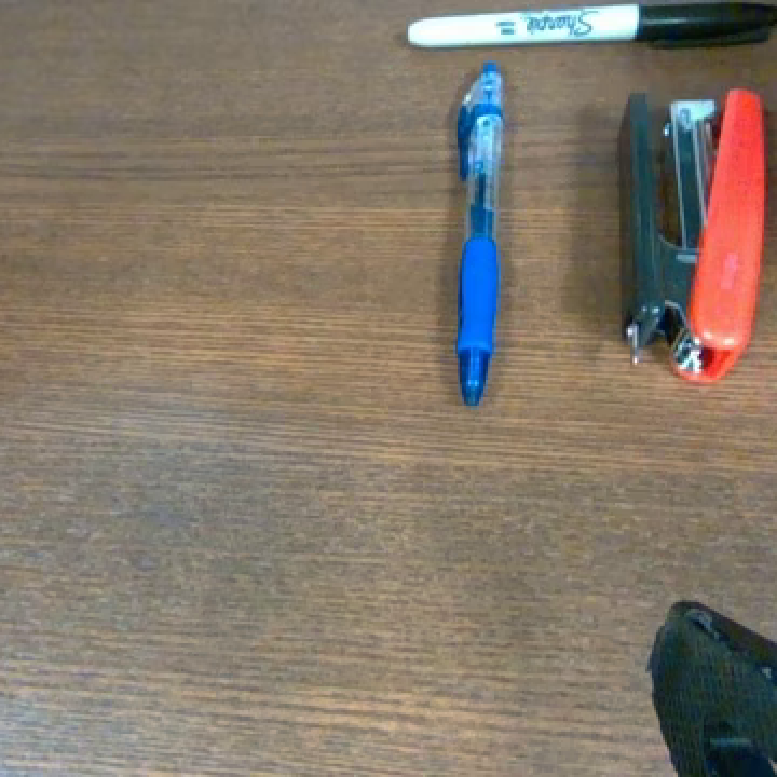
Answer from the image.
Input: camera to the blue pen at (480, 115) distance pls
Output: 25 centimeters
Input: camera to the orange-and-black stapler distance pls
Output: 21 centimeters
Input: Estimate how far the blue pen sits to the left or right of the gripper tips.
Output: 6 centimeters right
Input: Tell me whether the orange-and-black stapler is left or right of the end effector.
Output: Right
